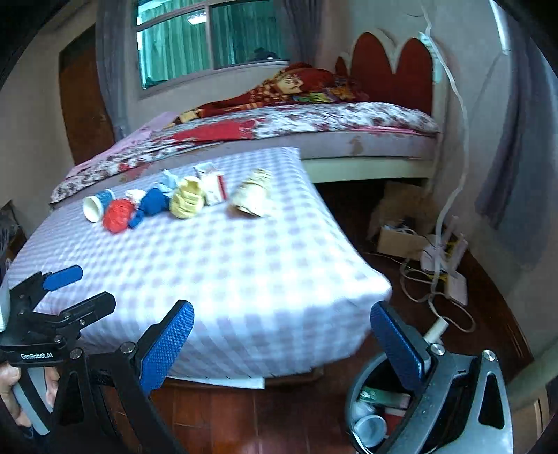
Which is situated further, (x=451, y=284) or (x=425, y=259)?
(x=425, y=259)

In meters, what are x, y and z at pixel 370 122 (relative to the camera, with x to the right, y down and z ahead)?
(0.335, -0.440, 0.662)

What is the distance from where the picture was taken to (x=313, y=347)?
261mm

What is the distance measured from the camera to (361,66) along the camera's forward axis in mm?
1078

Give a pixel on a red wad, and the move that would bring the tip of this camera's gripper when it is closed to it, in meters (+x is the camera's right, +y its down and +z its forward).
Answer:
(118,215), offset (-0.316, -0.085, 0.196)

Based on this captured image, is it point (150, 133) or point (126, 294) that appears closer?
point (126, 294)

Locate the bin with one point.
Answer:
(370, 412)

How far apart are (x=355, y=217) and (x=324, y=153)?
0.44m

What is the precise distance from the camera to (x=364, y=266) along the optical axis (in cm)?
22.6

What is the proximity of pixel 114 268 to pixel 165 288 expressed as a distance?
12.7cm

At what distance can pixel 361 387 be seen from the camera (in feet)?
0.89

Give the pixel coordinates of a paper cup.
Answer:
[93,208]

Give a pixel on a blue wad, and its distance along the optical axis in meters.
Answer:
(150, 204), 0.343 meters

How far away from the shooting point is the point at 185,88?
5.046 feet

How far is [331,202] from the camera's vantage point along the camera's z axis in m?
1.15

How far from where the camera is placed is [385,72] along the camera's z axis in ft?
2.80

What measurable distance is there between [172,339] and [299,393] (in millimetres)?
524

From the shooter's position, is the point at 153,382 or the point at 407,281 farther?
the point at 407,281

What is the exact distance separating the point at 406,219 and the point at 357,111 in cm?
55.5

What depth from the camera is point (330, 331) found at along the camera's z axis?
0.23m

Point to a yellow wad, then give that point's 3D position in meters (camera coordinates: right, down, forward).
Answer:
(187, 202), at (-0.145, -0.060, 0.307)

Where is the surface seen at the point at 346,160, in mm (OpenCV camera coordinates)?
(244, -298, 730)

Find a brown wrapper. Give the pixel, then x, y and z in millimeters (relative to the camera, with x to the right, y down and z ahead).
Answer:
(254, 196), at (-38, -65, 304)
